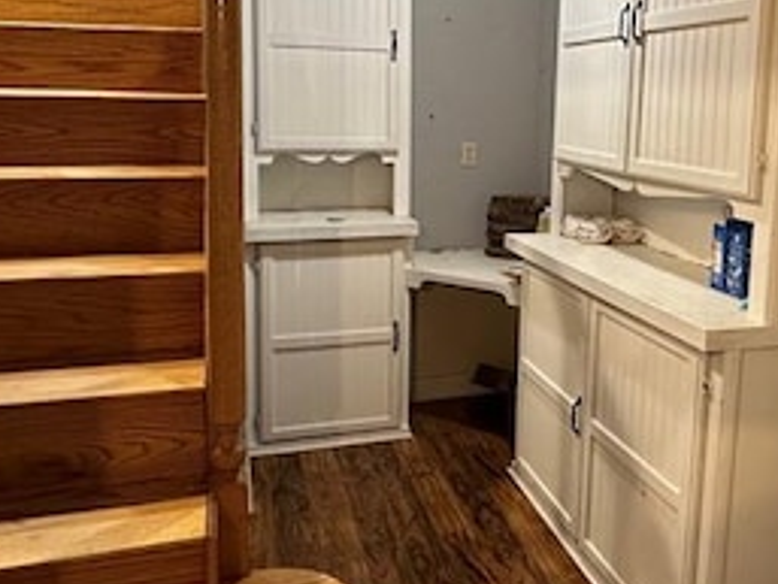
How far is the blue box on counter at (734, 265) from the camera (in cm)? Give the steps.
Opposite edges: (734, 216), (728, 297)
Real size ≈ 20.4 cm
Size in pixels = √((734 − 728)² + (297 − 216)²) = 81 px
Focal length ≈ 780 px
Depth = focal length × real size ÷ size in pixels = 780 × 20.4 ÷ 81 = 196.4 cm
